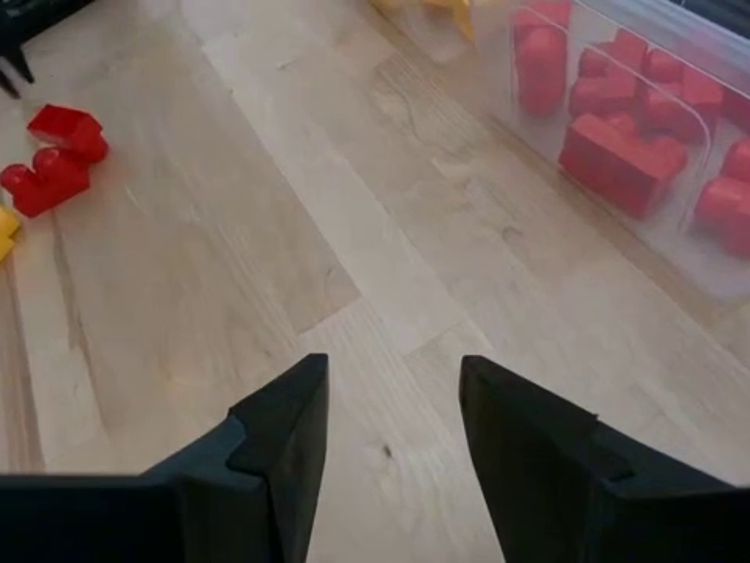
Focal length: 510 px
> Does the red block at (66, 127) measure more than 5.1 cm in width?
nope
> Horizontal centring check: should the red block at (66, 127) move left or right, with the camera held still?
right
